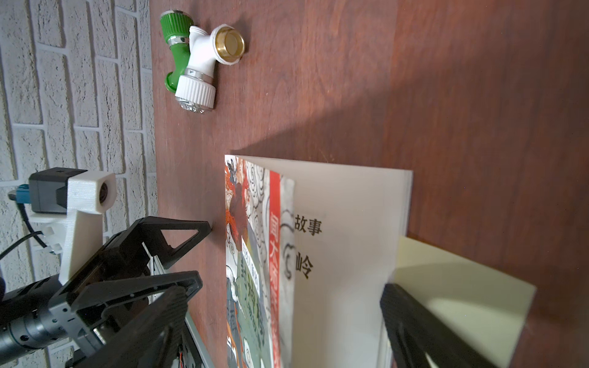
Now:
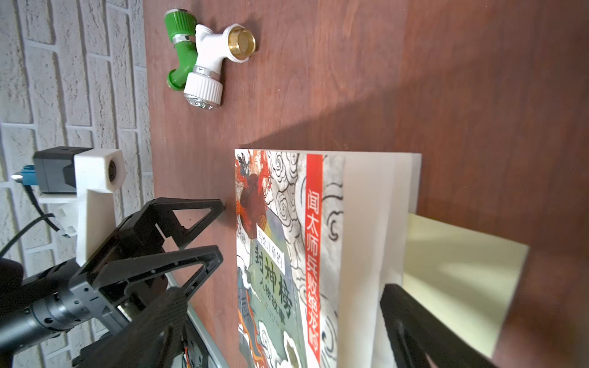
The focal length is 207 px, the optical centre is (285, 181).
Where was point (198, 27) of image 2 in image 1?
[191, 28]
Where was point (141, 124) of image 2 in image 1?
[147, 126]
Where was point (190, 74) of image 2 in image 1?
[181, 77]
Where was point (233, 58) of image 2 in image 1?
[222, 60]
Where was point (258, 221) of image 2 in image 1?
[242, 233]
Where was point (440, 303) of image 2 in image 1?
hidden
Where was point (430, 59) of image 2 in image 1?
[423, 59]
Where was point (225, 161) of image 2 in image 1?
[217, 166]
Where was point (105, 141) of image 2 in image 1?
[111, 141]
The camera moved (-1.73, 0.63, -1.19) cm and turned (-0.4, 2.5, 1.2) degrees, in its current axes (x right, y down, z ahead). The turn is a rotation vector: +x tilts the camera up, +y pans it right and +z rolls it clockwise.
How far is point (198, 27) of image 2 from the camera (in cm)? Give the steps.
Same point in image 1: (191, 28)
Lens distortion: small, but non-square pixels can throw off triangulation
Depth by eye ≈ 23.4 cm
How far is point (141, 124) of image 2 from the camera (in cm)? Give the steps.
Same point in image 1: (147, 126)
Lens distortion: small
With the camera's turn undone = (147, 126) rotated by (0.4, -2.5, -1.2) degrees = (132, 126)
Shift in x = 132 - 141 = -9 px, too small to triangulate
Depth by eye ≈ 58.9 cm
